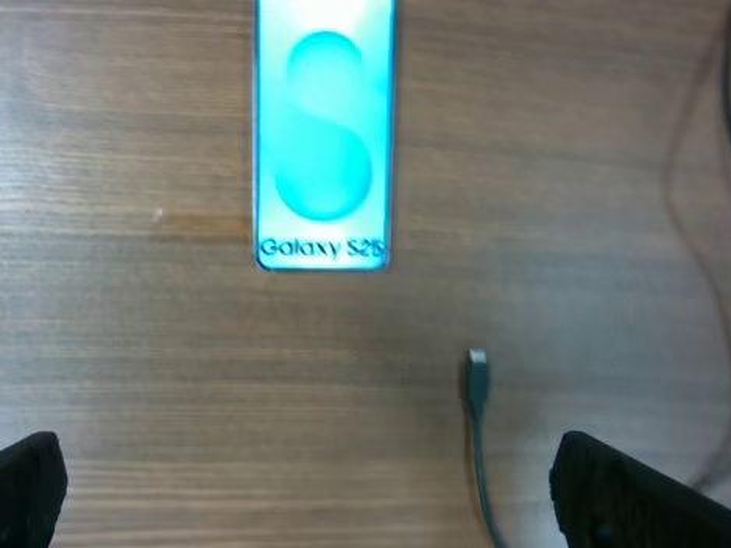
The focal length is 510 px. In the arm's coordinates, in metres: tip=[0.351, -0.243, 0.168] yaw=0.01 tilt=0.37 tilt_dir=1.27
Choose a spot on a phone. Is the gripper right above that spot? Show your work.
Phone: pixel (323, 84)
Going straight down, the gripper lands at: (270, 309)
Offset right in the image ≈ 0.026 m
Offset up in the image ≈ 0.116 m
Image right, in the arm's axes = (cos(yaw), sin(yaw)) = (cos(0.01), sin(0.01)) = (1.000, 0.010)
Image up, in the arm's axes = (-sin(yaw), cos(yaw)) = (-0.010, 1.000)
Move = offset right × image right + offset up × image up = 0.026 × (1.000, 0.010) + 0.116 × (-0.010, 1.000) = (0.025, 0.116) m
New position = tip + move = (0.351, -0.243) + (0.025, 0.116) = (0.376, -0.127) m
Distance to move = √(0.025² + 0.116²) = 0.119 m
Lined up (within 0.02 m)? 0.119 ≥ 0.02, so no
